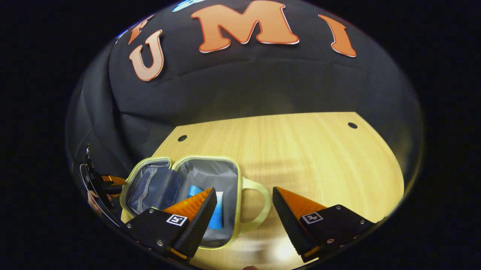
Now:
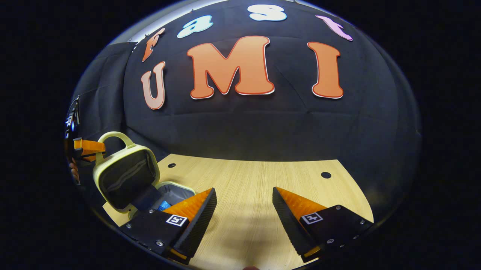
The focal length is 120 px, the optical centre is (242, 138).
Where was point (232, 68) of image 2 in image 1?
[251, 21]
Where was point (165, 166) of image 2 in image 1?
[174, 141]
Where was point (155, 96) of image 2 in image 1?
[149, 66]
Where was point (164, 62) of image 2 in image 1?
[160, 30]
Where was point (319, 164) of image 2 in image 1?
[343, 116]
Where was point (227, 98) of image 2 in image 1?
[247, 47]
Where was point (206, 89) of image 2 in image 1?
[220, 41]
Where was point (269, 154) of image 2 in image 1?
[294, 107]
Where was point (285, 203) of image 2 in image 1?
on the gripper
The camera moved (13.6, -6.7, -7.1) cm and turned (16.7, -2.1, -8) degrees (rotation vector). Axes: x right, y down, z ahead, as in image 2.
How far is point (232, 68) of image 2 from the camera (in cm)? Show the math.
In image 1: (251, 21)
Lens distortion: too large to triangulate
Estimated depth ≈ 40.4 cm
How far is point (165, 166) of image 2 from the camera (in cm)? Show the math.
In image 1: (174, 141)
Lens distortion: too large to triangulate
Estimated depth ≈ 61.0 cm
